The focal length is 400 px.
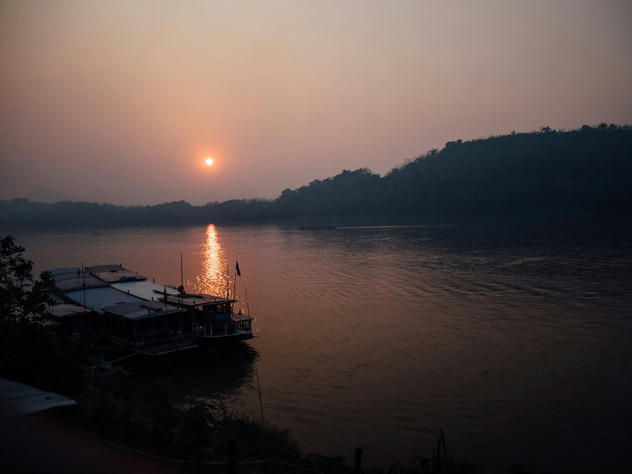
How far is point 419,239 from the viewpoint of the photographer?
7495 cm

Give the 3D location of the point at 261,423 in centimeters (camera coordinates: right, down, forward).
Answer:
(-178, 617, 1338)

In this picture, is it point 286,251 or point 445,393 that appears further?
point 286,251

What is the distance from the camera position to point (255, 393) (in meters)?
16.9

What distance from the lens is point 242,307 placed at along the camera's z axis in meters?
30.9

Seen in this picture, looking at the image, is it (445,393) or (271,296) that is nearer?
(445,393)

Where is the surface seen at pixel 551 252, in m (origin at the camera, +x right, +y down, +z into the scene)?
(31.08, 2.07, 52.29)

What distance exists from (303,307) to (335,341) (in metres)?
8.10

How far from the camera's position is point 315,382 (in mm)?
17552

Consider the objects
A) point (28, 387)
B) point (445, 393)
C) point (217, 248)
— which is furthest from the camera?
point (217, 248)

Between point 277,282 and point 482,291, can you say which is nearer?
point 482,291

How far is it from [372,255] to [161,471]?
161ft

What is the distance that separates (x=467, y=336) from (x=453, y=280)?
1573 centimetres

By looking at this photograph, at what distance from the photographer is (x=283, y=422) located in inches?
567

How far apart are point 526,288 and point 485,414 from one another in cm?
2201

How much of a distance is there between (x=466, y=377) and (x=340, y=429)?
21.9 feet

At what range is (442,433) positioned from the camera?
36.9ft

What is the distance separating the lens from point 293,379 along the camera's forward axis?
17976 millimetres

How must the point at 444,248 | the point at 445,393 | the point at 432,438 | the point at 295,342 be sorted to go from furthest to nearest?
1. the point at 444,248
2. the point at 295,342
3. the point at 445,393
4. the point at 432,438

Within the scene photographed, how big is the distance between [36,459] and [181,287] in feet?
53.9

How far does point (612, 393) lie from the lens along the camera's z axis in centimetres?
1529

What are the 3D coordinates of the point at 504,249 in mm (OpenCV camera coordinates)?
(26915, 1789, 56805)

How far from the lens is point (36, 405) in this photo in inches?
303
